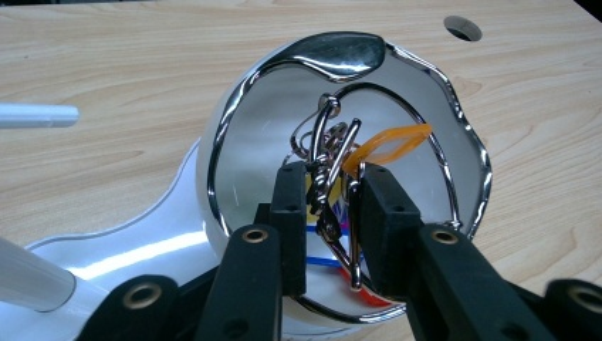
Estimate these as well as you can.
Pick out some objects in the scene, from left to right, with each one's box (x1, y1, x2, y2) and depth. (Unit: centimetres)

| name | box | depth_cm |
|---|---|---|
| white plastic rod | [0, 237, 75, 311] | 12.9 |
| white plastic rod | [0, 104, 80, 128] | 8.5 |
| orange rubber band | [342, 124, 432, 176] | 14.0 |

